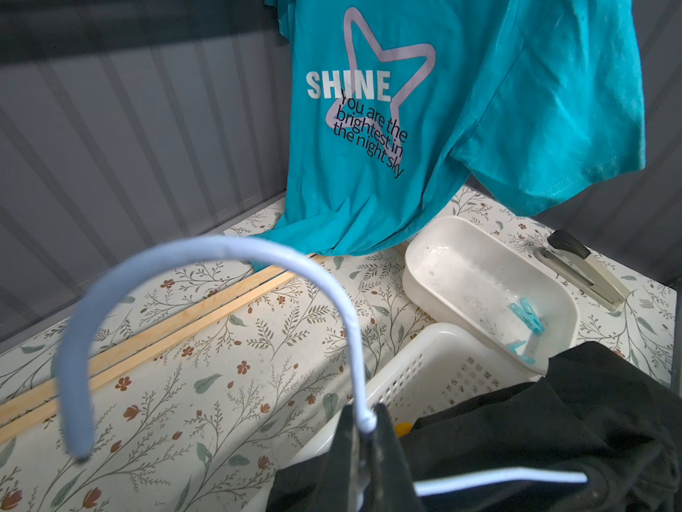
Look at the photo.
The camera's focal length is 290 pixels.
What depth does the camera see the spot at pixel <219, 344> at? Reply in plain English.
Answer:
Depth: 41.2 cm.
how far away is the spot at pixel <375, 359> from the camera in this shot
Reply in plain English.
Answer:
Depth: 40.1 cm.
Verify: the spot at pixel <29, 26> has smaller depth from the camera than the spot at pixel <111, 197>.
Answer:
Yes.
The spot at pixel <618, 304> or the spot at pixel <88, 131>, farther from camera? Reply in plain English.
Answer:
The spot at pixel <618, 304>, it's more distant.
What's the spatial distance between the spot at pixel <286, 109> and the spot at pixel <219, 344>? Reply in plain English.
Answer:
42.0 cm
Say the depth of the spot at pixel <286, 109>. Reply in plain English.
Answer:
Around 57.3 cm.
